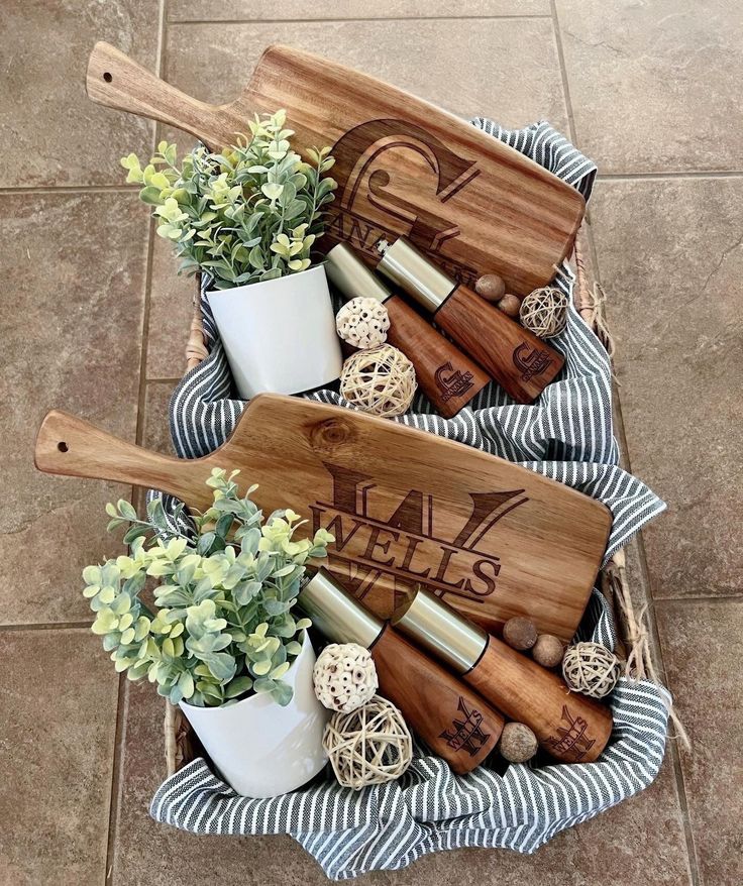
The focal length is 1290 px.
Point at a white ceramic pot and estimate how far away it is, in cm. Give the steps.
Pixel: (268, 735)
Endpoints: (217, 767), (318, 702)
Span in the image = √((318 - 217)² + (767 - 702)²) = 120 px
Real span ≈ 8.7 cm
Depth = focal length · real span / span in the image = 1290 · 8.7 / 120 = 93.5 cm
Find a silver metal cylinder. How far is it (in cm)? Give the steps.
Pixel: (441, 630)
Endpoints: (402, 603), (480, 656)
Span in the image = √((480 - 402)² + (656 - 603)²) = 94 px
Real span ≈ 7.2 cm
Depth = focal length · real span / span in the image = 1290 · 7.2 / 94 = 98.8 cm
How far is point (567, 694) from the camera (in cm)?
100.0
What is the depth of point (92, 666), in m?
1.222
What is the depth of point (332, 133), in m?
1.132
